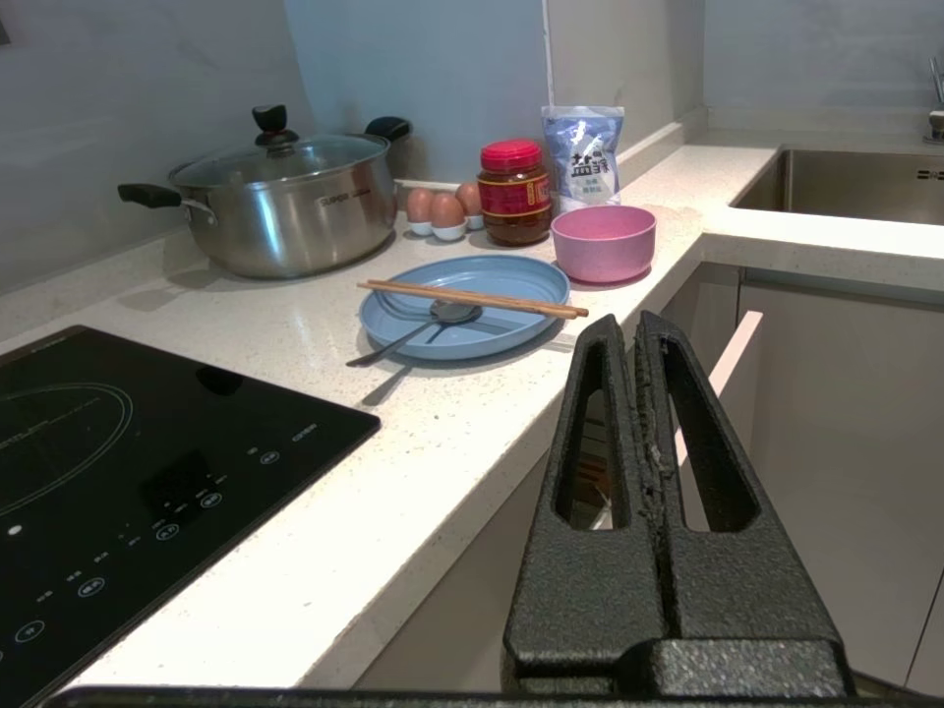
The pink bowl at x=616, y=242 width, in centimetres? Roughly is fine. 11
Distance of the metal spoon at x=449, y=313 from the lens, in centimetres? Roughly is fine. 61
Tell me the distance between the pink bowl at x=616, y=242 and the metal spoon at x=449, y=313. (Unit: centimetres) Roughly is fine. 19
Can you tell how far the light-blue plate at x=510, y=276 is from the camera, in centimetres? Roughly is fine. 70
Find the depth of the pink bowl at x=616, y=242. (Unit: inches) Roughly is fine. 26
